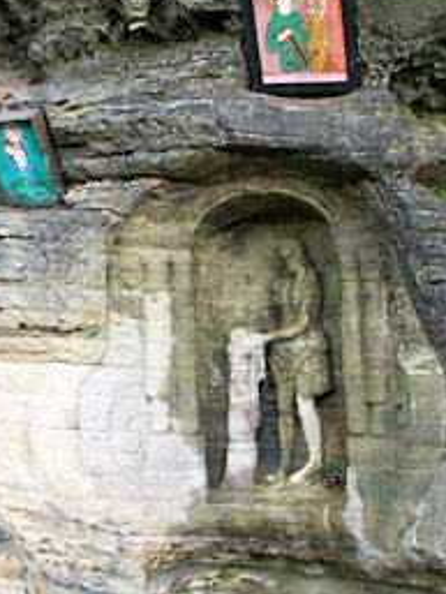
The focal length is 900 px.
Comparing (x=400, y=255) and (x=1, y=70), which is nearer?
(x=400, y=255)

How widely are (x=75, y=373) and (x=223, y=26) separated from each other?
333cm

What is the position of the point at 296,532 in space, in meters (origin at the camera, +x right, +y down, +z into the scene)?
(0.66, 2.06, 8.10)

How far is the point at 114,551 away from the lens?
8086mm

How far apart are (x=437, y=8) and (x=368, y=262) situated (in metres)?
2.26

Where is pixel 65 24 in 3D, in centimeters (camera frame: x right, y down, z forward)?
(-149, -258, 839)

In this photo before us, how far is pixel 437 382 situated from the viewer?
7.23m

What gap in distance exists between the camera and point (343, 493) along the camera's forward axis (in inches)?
320

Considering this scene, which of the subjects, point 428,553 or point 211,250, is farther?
point 211,250

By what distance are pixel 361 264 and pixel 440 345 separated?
1124 mm

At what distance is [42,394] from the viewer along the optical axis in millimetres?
8169

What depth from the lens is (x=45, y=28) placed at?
8555 mm

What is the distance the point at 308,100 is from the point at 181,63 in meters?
1.21

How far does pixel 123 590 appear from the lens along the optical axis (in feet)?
26.5

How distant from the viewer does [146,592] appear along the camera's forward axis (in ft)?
26.6

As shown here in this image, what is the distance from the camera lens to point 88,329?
8.09 meters

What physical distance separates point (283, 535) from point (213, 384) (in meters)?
1.57

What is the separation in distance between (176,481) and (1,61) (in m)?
4.68

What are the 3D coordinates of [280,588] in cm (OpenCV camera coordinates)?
(53, 260, 834)

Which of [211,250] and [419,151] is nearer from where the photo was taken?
[419,151]

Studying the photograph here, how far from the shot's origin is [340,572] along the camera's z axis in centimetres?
802
